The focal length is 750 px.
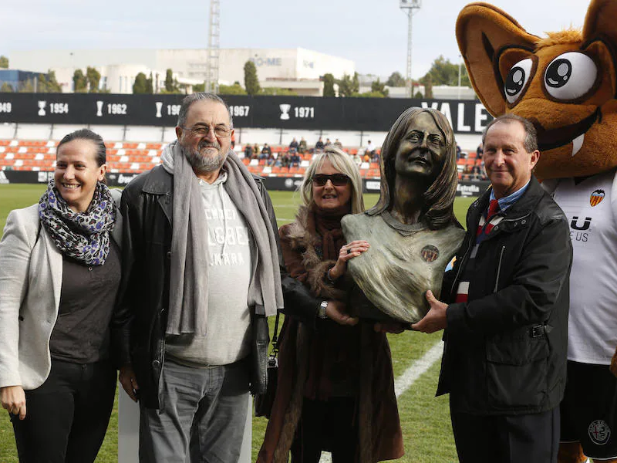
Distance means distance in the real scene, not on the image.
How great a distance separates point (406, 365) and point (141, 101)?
3351cm

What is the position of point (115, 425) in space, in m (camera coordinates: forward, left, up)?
(4.94, 1.28, -1.28)

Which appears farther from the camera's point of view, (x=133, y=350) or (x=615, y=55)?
(x=615, y=55)

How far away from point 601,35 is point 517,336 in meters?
1.63

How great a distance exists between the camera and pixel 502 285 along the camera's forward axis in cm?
267

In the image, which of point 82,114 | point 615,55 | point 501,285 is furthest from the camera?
point 82,114

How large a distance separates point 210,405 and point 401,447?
862 millimetres

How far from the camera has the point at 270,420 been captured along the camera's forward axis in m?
3.23

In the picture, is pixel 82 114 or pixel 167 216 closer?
pixel 167 216

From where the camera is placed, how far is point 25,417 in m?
2.78

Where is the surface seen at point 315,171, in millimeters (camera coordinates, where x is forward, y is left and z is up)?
(3250, -29, 261)

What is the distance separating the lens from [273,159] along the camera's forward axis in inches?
1357

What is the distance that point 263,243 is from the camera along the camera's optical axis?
9.80 ft

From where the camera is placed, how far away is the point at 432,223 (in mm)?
2983

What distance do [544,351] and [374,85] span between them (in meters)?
62.8

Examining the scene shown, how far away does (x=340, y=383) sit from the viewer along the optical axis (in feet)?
10.4

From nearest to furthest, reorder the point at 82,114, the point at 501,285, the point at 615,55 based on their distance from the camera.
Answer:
the point at 501,285, the point at 615,55, the point at 82,114

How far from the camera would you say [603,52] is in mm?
3426

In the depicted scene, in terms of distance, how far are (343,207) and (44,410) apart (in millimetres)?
1453

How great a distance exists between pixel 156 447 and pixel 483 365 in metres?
1.27

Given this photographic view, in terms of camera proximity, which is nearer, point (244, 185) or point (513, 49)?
point (244, 185)

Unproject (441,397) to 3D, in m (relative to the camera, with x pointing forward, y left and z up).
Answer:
(5.49, -0.98, -1.23)

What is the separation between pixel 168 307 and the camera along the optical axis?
2.82 metres
